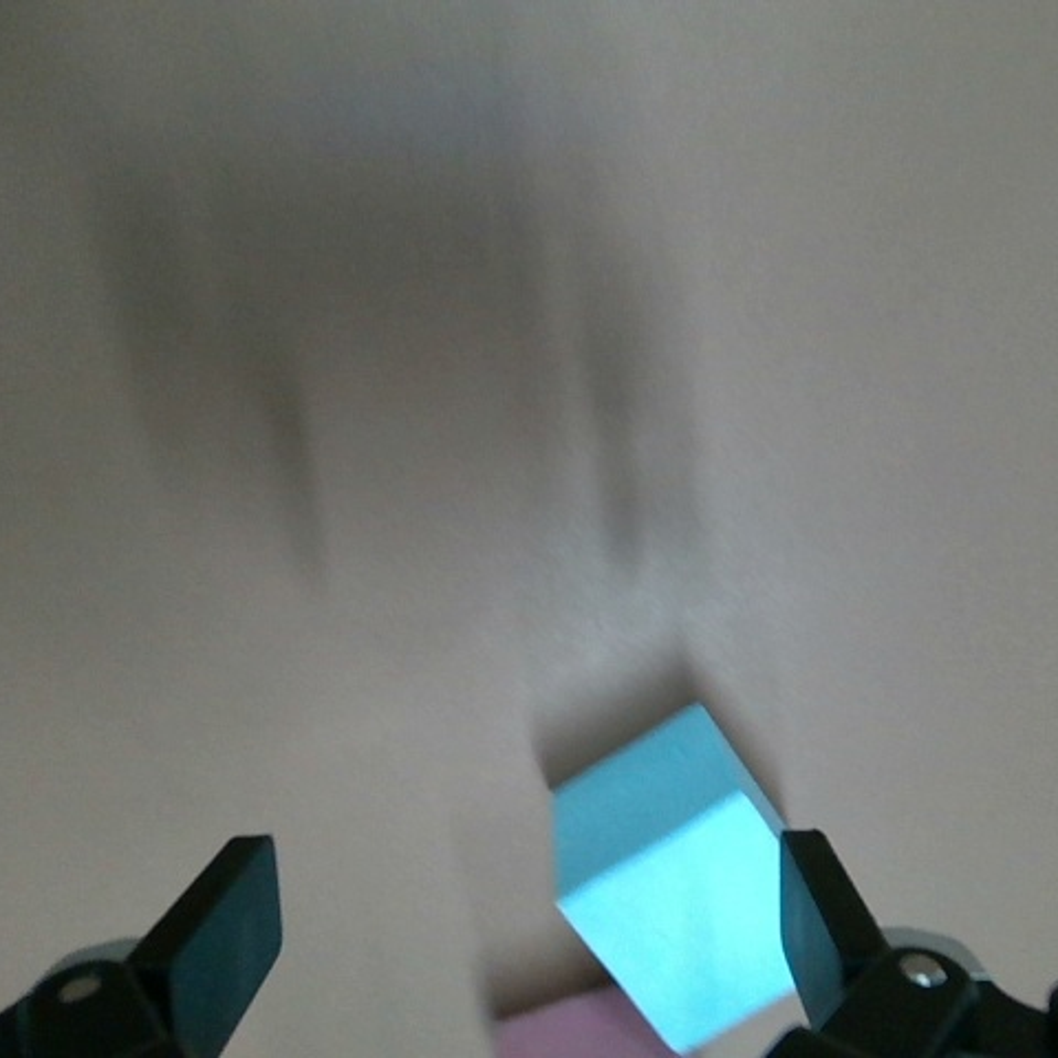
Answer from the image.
I'm about to grab the tilted blue block at <682, 871>. How wide is it? Report lengths in millimeters.
62 mm.
In this picture, how far from the camera is the tilted blue block at <682, 871>? Report lengths in millimeters.
228 mm.
